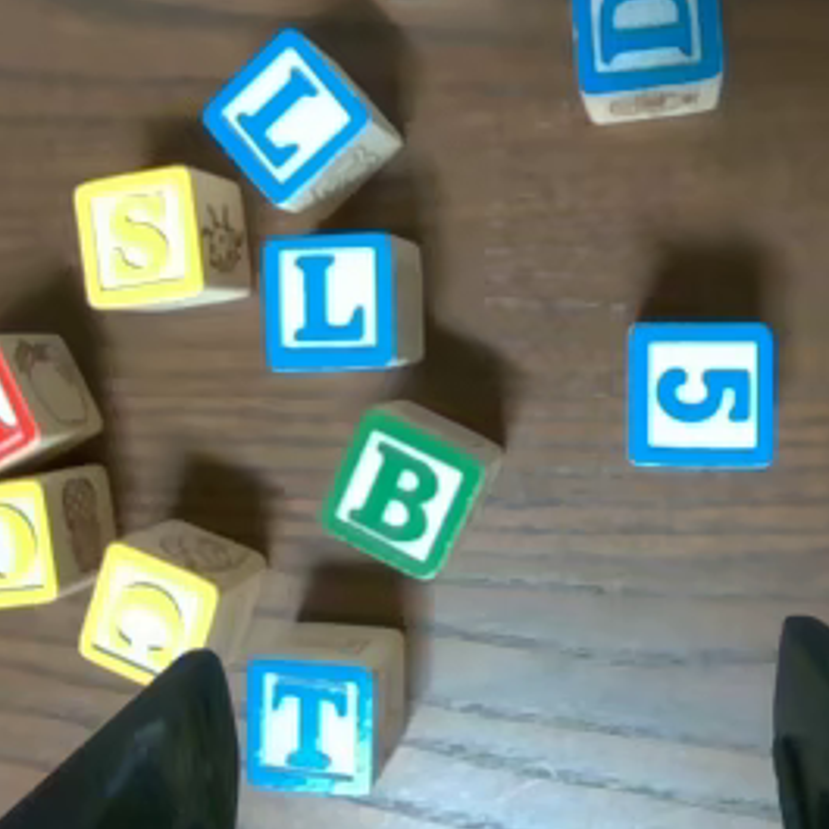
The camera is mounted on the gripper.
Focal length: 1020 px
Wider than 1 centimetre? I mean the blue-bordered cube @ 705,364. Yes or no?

Yes.

